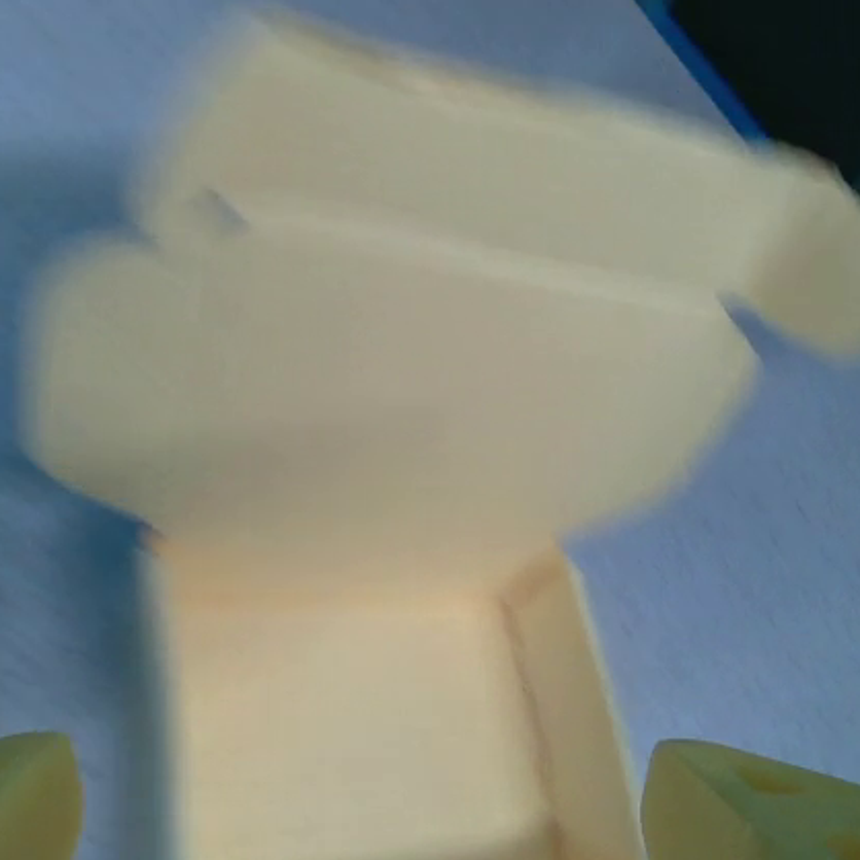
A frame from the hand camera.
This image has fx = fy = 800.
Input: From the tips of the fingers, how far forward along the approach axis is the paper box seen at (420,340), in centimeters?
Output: 12.3 cm
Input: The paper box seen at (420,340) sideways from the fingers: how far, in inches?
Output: 0.5 in to the right
